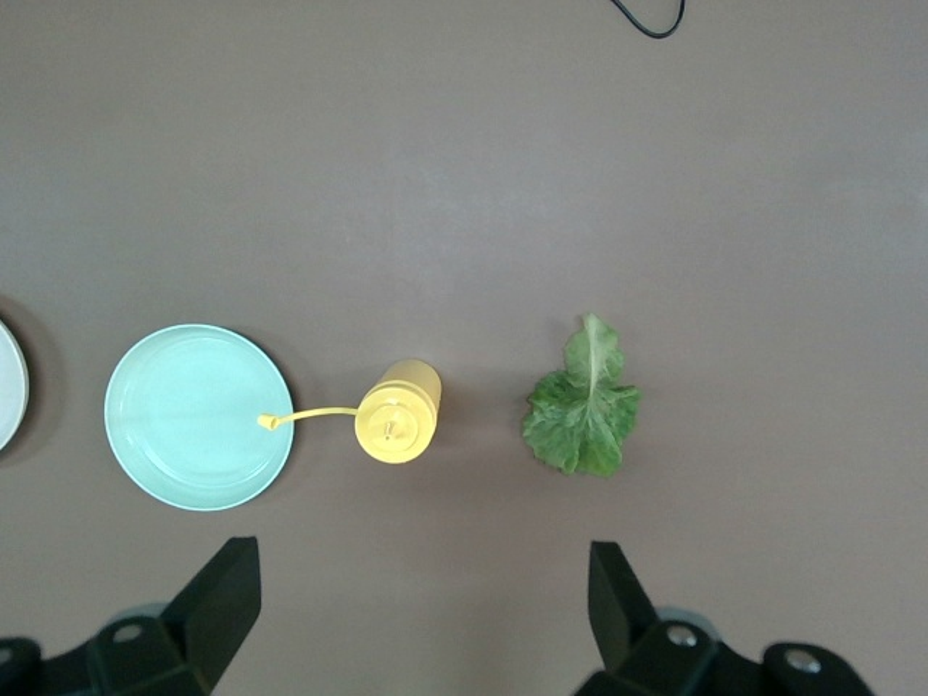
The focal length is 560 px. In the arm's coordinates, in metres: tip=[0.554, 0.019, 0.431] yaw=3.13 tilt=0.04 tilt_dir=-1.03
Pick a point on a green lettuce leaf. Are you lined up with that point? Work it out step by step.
Green lettuce leaf: at (577, 421)
Going straight down, the gripper lands at: (461, 371)
Gap right in the image ≈ 0.122 m
Gap up in the image ≈ -0.053 m
Image right, in the arm's axes = (cos(yaw), sin(yaw)) = (cos(3.13), sin(3.13)) = (-1.000, 0.012)
Image up, in the arm's axes = (-sin(yaw), cos(yaw)) = (-0.012, -1.000)
Move = gap right * image right + gap up * image up = 0.122 * (-1.000, 0.012) + (-0.053) * (-0.012, -1.000) = (-0.121, 0.054) m
Goal = tip + move = (0.554, 0.019) + (-0.121, 0.054) = (0.433, 0.073) m
Distance to move = sqrt((-0.121)^2 + 0.054^2) = 0.133 m
Lined up (within 0.02 m)? 0.133 >= 0.02, so no
